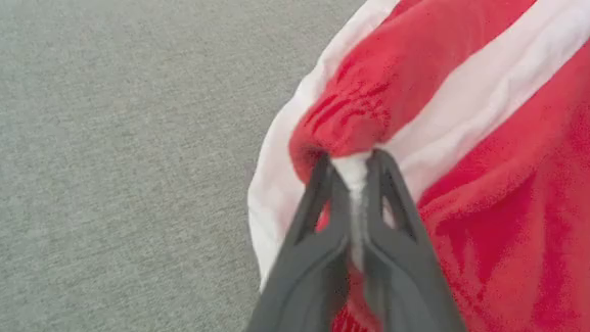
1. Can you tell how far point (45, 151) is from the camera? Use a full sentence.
From the lens, point (45, 151) is about 22.2 centimeters away.
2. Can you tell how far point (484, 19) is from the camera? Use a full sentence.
From the lens, point (484, 19) is about 18.0 centimeters away.
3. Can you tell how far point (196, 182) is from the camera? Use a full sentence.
From the lens, point (196, 182) is about 21.2 centimeters away.
